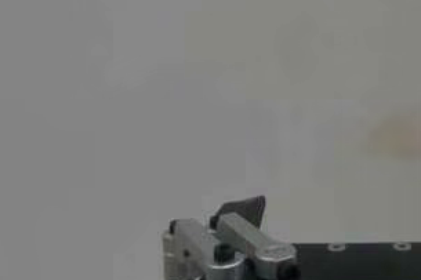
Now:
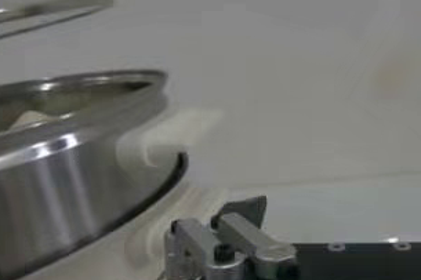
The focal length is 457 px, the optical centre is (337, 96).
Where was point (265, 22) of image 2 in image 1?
[157, 221]
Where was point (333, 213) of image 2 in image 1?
out of view
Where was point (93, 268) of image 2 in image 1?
out of view
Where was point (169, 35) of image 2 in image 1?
[52, 229]
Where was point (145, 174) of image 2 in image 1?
out of view
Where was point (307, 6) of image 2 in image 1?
[202, 205]
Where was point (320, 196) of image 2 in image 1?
out of view
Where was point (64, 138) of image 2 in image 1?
out of view
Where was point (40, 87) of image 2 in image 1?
out of view
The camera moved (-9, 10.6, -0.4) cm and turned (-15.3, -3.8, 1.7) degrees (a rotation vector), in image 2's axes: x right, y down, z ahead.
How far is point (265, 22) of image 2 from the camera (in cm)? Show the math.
Same point in image 1: (157, 221)
Lens distortion: small
Corrected for the turn = (157, 221) rotated by (15.3, 3.8, -1.7) degrees = (199, 99)
Parallax in y = 99 − 22 = 77 px
Pixels from centre = 99 − 96 = 3 px
Depth = (focal length × move down − pixels from centre × move ahead) ÷ parallax = (457 × 10.6 − 3 × (-0.4)) ÷ 77 = (4844.2 − (-1.2)) ÷ 77 = 4845.4 ÷ 77 = 62.9 cm
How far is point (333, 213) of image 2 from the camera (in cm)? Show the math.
Same point in image 1: out of view, so can't triangulate
Depth by eye ≈ 56.9 cm
